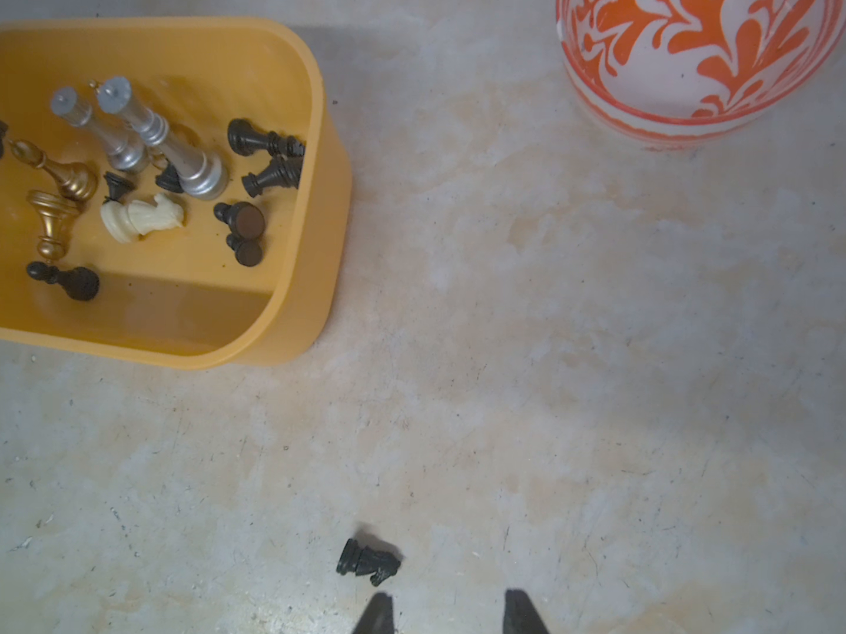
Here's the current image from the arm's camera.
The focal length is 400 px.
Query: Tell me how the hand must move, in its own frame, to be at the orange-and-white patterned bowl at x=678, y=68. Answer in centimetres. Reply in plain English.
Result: In the end effector's own frame, reaching the orange-and-white patterned bowl at x=678, y=68 takes a move of 11.9cm right, 12.7cm up and 19.2cm forward.
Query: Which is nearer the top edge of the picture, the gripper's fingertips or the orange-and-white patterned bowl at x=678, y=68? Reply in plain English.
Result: The orange-and-white patterned bowl at x=678, y=68 is nearer the top of the picture than the gripper's fingertips.
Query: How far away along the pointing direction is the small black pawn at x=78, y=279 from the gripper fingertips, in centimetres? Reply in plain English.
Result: The along-axis distance from the fingertips to the small black pawn at x=78, y=279 works out to 19.0cm.
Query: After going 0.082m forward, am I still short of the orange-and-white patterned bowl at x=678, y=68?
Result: Yes.
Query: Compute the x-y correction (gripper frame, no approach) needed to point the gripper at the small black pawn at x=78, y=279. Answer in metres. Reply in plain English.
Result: To center the small black pawn at x=78, y=279 on the tool axis, the gripper moves 0.244m left and 0.022m up.
